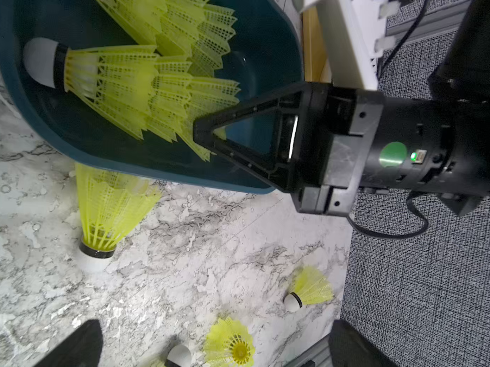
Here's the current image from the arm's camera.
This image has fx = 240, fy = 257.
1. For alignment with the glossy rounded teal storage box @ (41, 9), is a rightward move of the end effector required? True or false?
False.
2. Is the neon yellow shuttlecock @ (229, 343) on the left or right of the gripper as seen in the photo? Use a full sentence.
The neon yellow shuttlecock @ (229, 343) is positioned to the gripper's right.
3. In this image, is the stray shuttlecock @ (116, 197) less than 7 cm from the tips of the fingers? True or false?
False.
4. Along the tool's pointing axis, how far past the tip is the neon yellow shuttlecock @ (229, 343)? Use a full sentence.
Along the tool axis, the neon yellow shuttlecock @ (229, 343) sits beyond the tool tip by 13.4 cm.
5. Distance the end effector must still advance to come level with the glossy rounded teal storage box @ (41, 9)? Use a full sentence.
Projected onto the approach axis, the distance from the fingertips to the glossy rounded teal storage box @ (41, 9) comes to 13.0 cm.
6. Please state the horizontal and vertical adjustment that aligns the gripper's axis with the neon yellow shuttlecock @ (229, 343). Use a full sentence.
It's 2.4 cm right and 21.3 cm down in the gripper's frame.
